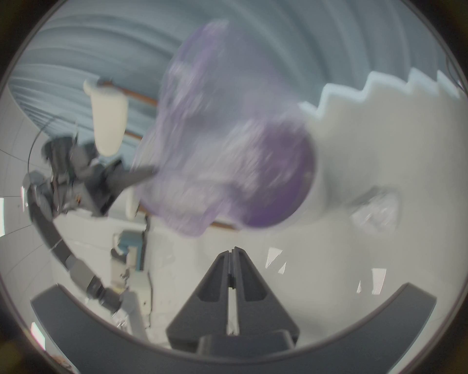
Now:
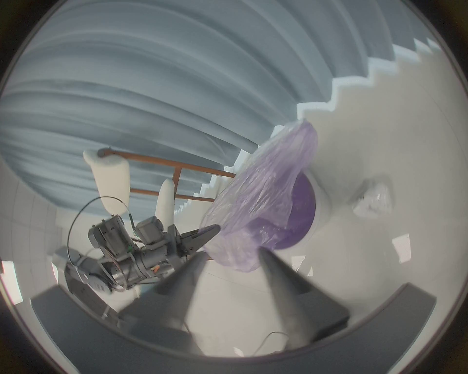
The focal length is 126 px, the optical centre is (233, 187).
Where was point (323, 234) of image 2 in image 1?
[309, 231]
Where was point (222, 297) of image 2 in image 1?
[189, 264]
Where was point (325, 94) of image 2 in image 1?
[358, 81]
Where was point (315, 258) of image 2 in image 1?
[292, 255]
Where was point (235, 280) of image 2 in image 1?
[205, 250]
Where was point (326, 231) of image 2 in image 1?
[313, 228]
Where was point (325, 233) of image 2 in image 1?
[312, 231]
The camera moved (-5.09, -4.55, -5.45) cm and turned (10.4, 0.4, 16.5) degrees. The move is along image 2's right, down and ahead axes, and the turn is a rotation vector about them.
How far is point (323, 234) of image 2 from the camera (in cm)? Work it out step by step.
In image 1: (309, 231)
Lens distortion: too large to triangulate
Depth by eye ≈ 36.1 cm
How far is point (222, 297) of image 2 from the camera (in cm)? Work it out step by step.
In image 1: (189, 264)
Lens distortion: too large to triangulate
Depth by eye ≈ 71.2 cm
